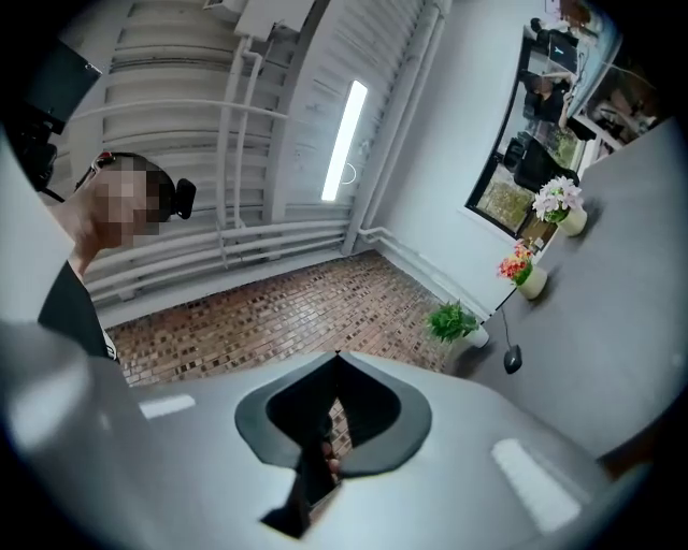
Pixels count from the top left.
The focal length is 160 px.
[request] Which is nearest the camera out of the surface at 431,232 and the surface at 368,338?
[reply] the surface at 368,338
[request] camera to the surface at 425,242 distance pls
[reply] approximately 240 centimetres
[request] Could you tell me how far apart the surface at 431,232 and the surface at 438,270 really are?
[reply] approximately 59 centimetres
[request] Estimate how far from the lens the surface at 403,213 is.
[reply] approximately 252 centimetres
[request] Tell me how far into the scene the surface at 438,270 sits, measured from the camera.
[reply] approximately 219 centimetres
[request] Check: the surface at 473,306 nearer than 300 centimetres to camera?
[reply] yes
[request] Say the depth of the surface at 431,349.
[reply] approximately 161 centimetres
